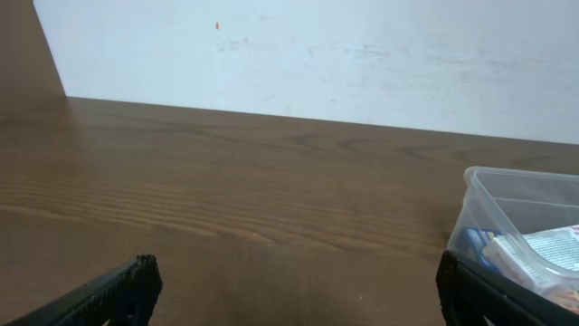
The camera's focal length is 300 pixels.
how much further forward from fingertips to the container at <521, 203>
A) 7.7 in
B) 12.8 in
A)
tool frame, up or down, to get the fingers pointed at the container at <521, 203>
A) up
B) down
B)
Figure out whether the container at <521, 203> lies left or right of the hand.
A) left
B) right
B)
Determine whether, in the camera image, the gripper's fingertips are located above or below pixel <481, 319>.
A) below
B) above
B)
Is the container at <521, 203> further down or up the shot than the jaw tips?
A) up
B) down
A)
